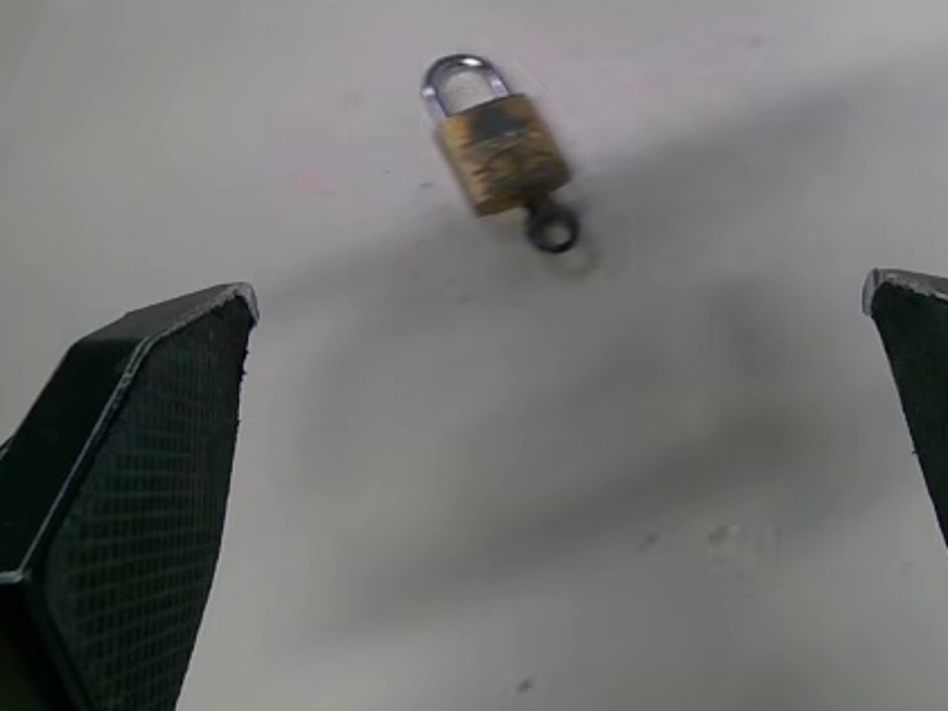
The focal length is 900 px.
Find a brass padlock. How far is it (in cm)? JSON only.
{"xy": [499, 147], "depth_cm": 19.6}
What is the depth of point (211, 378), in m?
0.087
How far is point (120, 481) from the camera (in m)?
0.067
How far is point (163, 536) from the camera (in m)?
0.074
